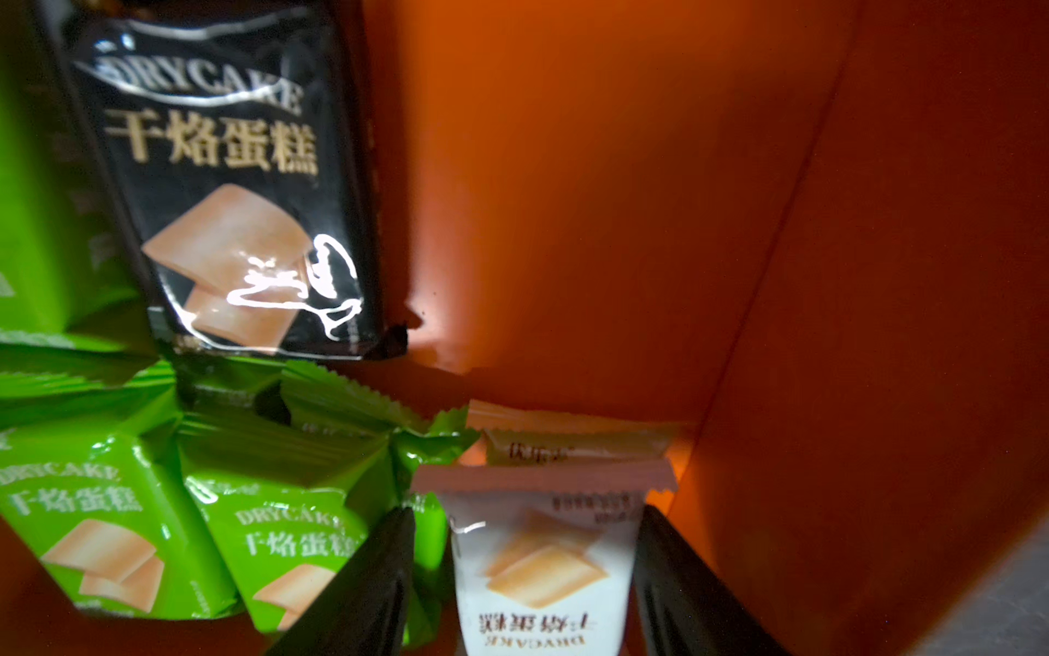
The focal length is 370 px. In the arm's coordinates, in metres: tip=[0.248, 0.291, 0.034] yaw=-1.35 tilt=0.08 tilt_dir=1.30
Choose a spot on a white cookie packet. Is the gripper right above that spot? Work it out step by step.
White cookie packet: pixel (544, 525)
Spot straight below the gripper: (520, 532)
Offset right in the picture ≈ 0.006 m
Offset up in the picture ≈ 0.013 m
Picture right, in the arm's axes = (cos(yaw), sin(yaw)) = (cos(-1.35), sin(-1.35)) = (0.219, -0.976)
Picture up, in the arm's axes = (-sin(yaw), cos(yaw)) = (0.976, 0.219)
Move = offset right × picture right + offset up × picture up = 0.006 × (0.219, -0.976) + 0.013 × (0.976, 0.219) = (0.014, -0.003) m
Target = tip + move = (0.248, 0.291) + (0.014, -0.003) = (0.262, 0.288) m
Distance to move = √(0.014² + (-0.003)²) = 0.014 m
Lined up (within 0.02 m)? 0.014 < 0.02, so yes
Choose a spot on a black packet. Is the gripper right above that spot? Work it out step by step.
Black packet: pixel (216, 101)
Spot straight below the gripper: (520, 532)
Offset right in the picture ≈ -0.050 m
Offset up in the picture ≈ 0.091 m
Picture right, in the arm's axes = (cos(yaw), sin(yaw)) = (cos(-1.35), sin(-1.35)) = (0.219, -0.976)
Picture up, in the arm's axes = (-sin(yaw), cos(yaw)) = (0.976, 0.219)
Move = offset right × picture right + offset up × picture up = -0.050 × (0.219, -0.976) + 0.091 × (0.976, 0.219) = (0.078, 0.069) m
Target = tip + move = (0.248, 0.291) + (0.078, 0.069) = (0.326, 0.360) m
Distance to move = √(0.078² + 0.069²) = 0.104 m
Lined up (within 0.02 m)? 0.104 ≥ 0.02, so no
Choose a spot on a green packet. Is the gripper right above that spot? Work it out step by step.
Green packet: pixel (293, 493)
Spot straight below the gripper: (520, 532)
Offset right in the picture ≈ -0.050 m
Offset up in the picture ≈ 0.019 m
Picture right, in the arm's axes = (cos(yaw), sin(yaw)) = (cos(-1.35), sin(-1.35)) = (0.219, -0.976)
Picture up, in the arm's axes = (-sin(yaw), cos(yaw)) = (0.976, 0.219)
Move = offset right × picture right + offset up × picture up = -0.050 × (0.219, -0.976) + 0.019 × (0.976, 0.219) = (0.008, 0.053) m
Target = tip + move = (0.248, 0.291) + (0.008, 0.053) = (0.256, 0.344) m
Distance to move = √(0.008² + 0.053²) = 0.054 m
Lined up (within 0.02 m)? 0.054 ≥ 0.02, so no
